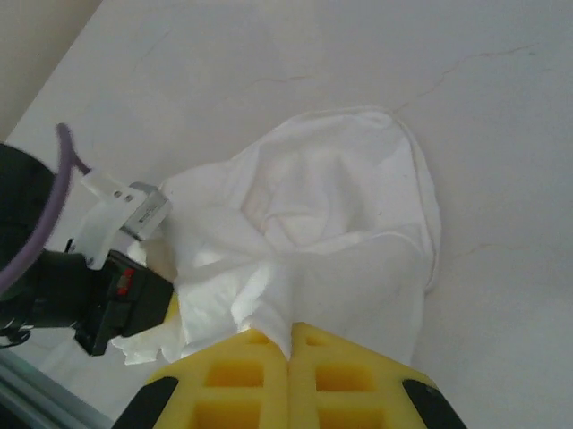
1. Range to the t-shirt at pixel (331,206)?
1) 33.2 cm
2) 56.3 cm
1
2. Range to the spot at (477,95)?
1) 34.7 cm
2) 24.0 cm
1
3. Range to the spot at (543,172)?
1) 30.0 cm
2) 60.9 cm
1
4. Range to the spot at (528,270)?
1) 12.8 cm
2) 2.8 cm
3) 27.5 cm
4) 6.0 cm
3
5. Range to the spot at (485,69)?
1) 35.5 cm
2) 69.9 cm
1
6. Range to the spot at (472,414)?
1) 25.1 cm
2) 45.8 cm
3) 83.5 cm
1
